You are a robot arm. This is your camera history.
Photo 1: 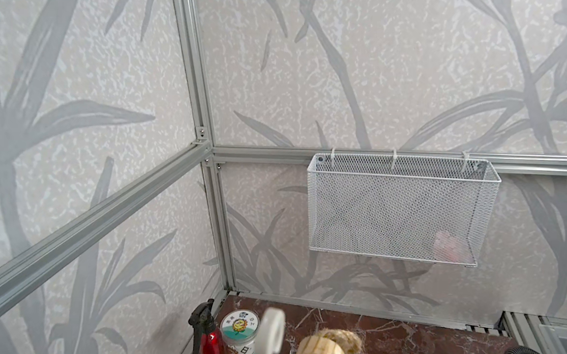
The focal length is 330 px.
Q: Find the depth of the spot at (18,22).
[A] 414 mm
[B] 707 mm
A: A
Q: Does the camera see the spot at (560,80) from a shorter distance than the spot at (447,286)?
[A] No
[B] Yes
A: B
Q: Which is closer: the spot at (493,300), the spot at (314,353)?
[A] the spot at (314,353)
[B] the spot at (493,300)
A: A
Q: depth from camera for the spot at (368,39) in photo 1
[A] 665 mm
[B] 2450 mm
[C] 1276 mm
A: A
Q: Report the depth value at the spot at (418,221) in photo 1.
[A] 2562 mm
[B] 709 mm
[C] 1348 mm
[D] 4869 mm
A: B
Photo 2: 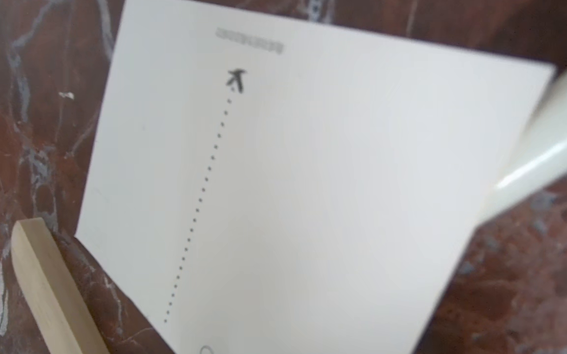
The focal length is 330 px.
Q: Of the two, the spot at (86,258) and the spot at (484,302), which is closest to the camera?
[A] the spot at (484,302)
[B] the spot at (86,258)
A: A
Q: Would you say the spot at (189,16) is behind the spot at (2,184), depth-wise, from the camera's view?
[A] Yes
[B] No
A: B
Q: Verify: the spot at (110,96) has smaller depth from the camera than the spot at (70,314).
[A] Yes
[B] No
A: A
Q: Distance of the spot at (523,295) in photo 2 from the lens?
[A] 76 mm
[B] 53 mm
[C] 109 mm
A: A
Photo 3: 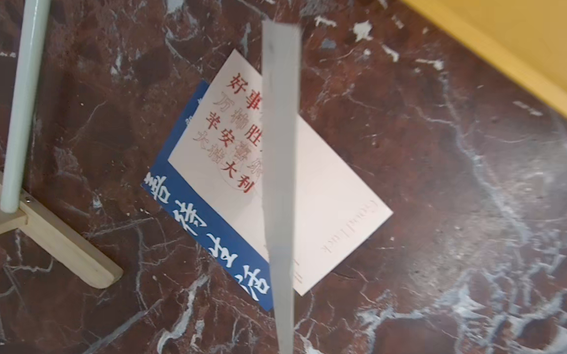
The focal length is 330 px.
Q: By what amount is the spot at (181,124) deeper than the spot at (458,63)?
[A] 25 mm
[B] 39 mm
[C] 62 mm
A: C
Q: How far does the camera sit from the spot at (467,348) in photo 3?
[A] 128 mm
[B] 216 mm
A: B
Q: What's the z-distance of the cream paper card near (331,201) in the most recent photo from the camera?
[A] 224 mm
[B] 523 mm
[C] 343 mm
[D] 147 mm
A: A
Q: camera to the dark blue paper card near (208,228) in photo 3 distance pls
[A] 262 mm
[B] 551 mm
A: A
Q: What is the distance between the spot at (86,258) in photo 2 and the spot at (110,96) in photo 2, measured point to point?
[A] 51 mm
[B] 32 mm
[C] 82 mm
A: C
